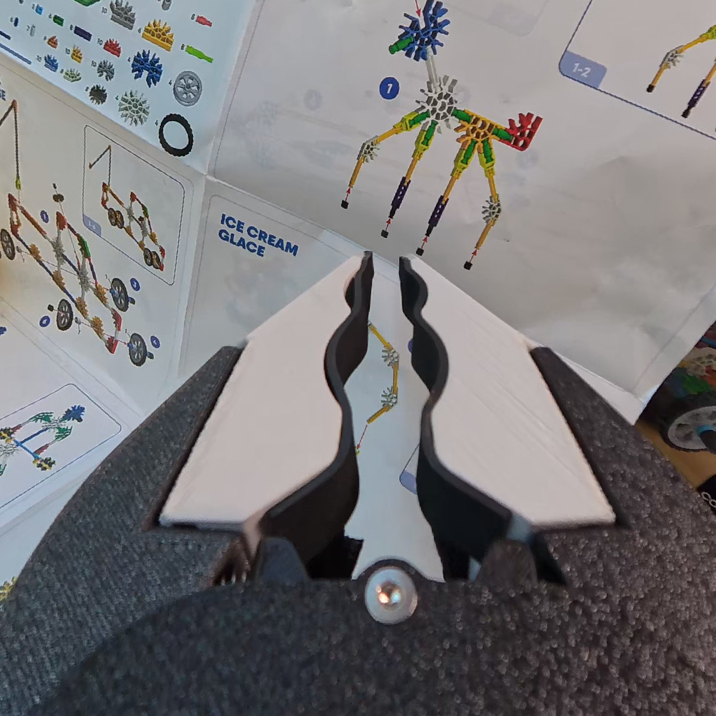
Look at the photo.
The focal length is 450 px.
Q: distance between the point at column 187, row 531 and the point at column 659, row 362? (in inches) 5.9 in.
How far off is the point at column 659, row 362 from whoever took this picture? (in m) 0.147 m.
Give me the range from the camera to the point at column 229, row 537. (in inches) 2.6 in.
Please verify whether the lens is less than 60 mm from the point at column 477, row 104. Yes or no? No.
